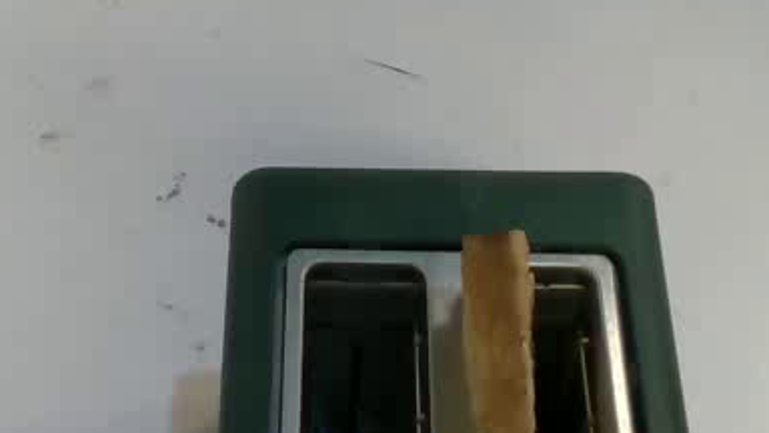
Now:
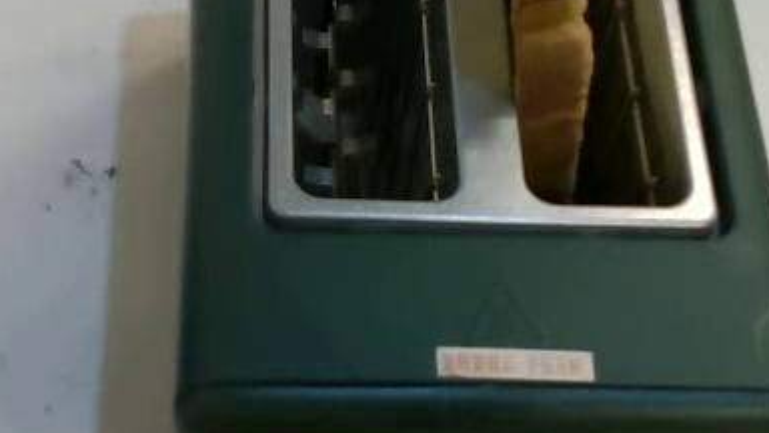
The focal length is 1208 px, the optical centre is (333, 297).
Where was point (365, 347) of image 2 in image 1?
out of view
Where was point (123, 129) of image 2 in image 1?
out of view
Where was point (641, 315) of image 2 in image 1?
out of view
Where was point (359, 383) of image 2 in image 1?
out of view
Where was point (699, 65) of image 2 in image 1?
out of view
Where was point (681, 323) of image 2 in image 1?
out of view
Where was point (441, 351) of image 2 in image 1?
out of view
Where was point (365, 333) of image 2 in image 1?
out of view
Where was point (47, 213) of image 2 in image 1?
out of view
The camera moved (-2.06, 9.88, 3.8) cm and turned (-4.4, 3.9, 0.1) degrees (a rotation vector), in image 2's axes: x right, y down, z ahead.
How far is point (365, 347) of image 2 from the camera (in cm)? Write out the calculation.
In image 1: out of view, so can't triangulate
Depth ≈ 23.1 cm
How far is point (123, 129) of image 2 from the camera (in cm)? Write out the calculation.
In image 1: out of view, so can't triangulate
Depth ≈ 43.4 cm
